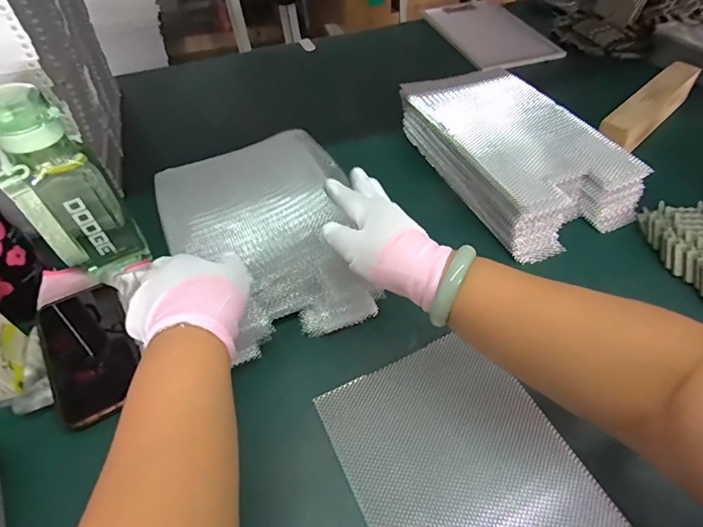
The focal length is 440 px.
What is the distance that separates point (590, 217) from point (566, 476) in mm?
348

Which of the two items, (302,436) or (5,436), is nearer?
(302,436)

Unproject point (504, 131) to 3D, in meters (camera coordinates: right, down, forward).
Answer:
(0.216, -0.186, 0.599)

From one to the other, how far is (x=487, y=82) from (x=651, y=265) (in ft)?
1.26

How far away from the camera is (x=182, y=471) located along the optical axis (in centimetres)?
26.4

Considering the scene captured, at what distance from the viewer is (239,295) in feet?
1.18

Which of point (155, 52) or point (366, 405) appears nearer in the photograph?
point (366, 405)

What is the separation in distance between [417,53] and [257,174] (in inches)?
22.99

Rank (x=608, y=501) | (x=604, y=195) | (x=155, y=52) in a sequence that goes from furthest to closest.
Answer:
(x=155, y=52)
(x=604, y=195)
(x=608, y=501)

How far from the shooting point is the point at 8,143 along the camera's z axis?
44.7 centimetres

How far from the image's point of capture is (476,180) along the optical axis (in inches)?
22.95

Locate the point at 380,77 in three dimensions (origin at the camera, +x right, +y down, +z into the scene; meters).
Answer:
(0.067, -0.411, 0.965)

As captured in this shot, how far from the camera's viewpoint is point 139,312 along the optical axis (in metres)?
0.37

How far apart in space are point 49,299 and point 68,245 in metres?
0.08

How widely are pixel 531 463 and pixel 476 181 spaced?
351mm

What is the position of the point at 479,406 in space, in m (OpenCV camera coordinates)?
(0.133, 0.147, 0.442)

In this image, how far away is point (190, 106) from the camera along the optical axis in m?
0.97

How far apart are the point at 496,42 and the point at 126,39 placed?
73.34 inches

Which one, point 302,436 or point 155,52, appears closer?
point 302,436

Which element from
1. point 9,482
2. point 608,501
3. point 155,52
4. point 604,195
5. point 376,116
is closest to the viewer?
point 608,501

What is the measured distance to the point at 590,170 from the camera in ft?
1.82

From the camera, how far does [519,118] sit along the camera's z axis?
0.63 metres

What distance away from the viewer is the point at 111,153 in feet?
2.33
